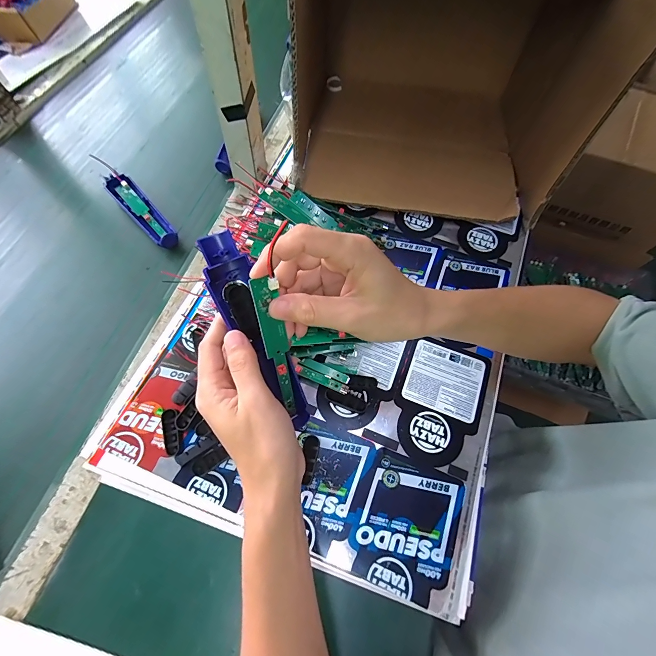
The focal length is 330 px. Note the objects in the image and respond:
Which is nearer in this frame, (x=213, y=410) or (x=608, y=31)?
(x=213, y=410)

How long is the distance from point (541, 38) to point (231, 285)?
582mm

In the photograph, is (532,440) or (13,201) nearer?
(532,440)

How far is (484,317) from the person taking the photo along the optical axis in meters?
0.272

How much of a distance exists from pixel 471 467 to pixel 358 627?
182 mm

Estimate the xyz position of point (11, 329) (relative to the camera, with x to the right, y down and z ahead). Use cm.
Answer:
(-39.1, 0.2, 40.6)

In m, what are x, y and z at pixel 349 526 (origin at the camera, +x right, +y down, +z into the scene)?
(0.021, 0.193, 0.319)

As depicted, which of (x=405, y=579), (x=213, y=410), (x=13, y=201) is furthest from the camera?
(x=13, y=201)

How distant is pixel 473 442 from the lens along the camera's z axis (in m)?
0.352

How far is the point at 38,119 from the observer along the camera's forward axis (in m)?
0.592

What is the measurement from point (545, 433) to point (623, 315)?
17.8cm

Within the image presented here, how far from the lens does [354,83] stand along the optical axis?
0.619 meters

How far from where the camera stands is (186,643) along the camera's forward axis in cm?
28.2

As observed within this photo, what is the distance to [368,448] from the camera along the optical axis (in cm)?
35.1

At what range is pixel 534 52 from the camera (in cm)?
50.8

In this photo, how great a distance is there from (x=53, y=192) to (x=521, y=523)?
0.772 m

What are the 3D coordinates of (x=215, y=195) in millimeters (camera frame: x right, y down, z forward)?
(-180, -212, 526)

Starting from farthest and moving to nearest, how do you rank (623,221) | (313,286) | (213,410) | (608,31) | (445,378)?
1. (623,221)
2. (608,31)
3. (445,378)
4. (313,286)
5. (213,410)

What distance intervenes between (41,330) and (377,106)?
2.167ft

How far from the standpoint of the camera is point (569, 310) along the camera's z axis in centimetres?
30.4

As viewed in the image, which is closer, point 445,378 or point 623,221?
point 445,378

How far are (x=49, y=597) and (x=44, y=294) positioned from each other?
33.6 centimetres

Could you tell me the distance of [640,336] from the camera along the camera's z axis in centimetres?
28.1
